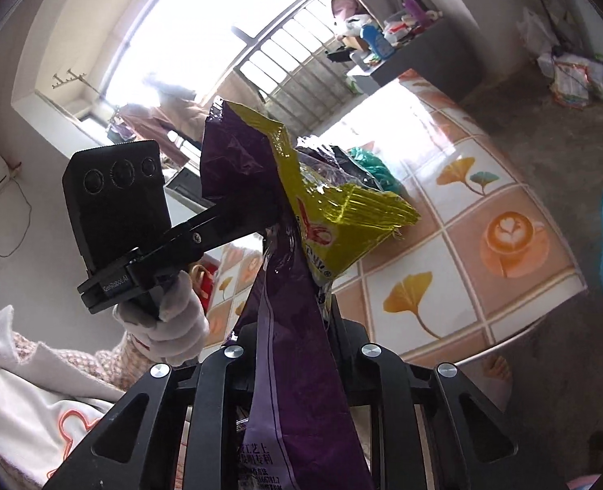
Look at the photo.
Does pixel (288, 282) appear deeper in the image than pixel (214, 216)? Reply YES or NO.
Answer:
NO
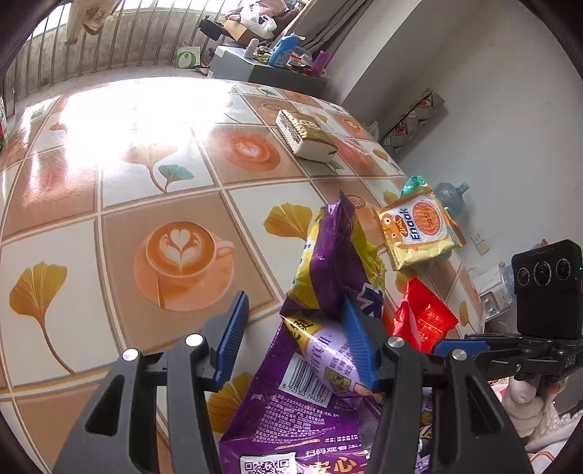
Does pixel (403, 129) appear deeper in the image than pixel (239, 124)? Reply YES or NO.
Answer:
YES
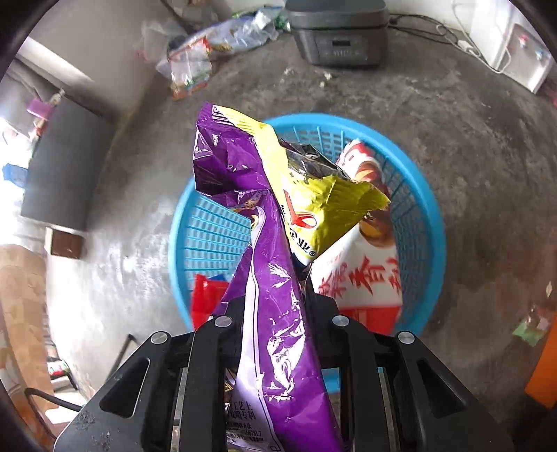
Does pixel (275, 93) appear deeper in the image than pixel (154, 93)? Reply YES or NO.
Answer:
NO
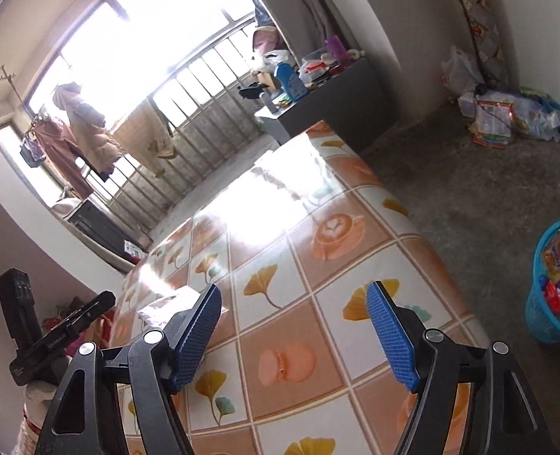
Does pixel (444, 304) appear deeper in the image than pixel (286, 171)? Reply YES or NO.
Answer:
NO
